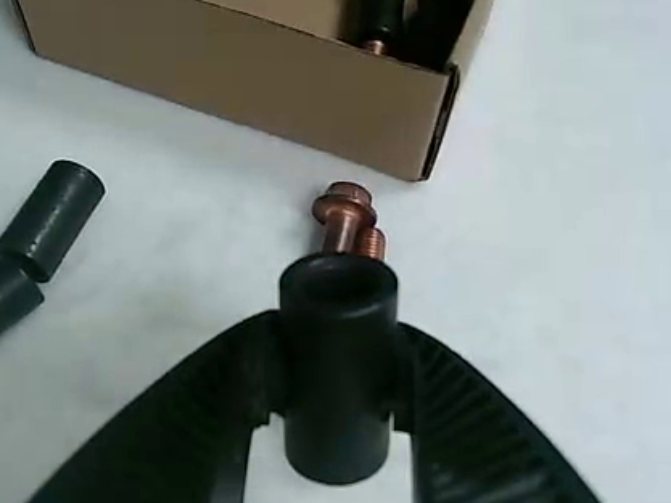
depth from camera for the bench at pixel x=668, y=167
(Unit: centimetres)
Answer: 26.4cm
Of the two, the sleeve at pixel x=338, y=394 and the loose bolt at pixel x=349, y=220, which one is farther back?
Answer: the loose bolt
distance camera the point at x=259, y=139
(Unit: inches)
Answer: 10.1in
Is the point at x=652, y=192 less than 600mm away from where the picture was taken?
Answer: yes
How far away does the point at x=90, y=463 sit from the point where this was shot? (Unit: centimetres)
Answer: 9.5cm
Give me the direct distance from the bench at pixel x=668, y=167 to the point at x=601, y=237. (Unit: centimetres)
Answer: 4.5cm
